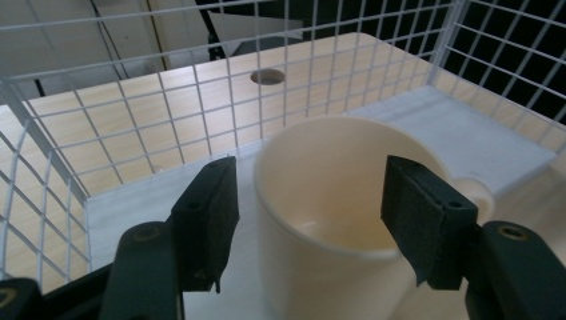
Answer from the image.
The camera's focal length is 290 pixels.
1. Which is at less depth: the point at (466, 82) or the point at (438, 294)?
the point at (438, 294)
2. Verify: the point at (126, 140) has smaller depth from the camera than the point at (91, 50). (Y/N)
Y
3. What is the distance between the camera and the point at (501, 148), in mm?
277 millimetres
